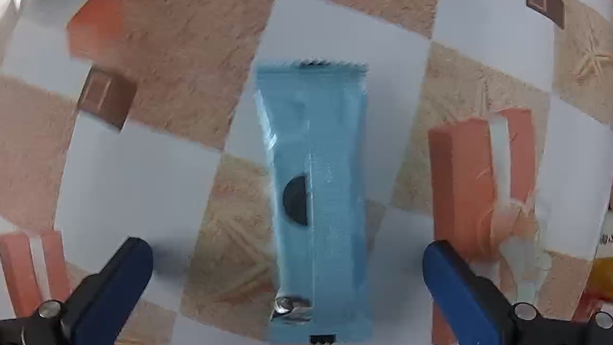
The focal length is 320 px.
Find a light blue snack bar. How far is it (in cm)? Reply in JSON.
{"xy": [309, 104], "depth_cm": 9.4}
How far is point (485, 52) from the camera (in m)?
0.111
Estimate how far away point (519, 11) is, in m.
0.111
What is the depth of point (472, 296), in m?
0.069
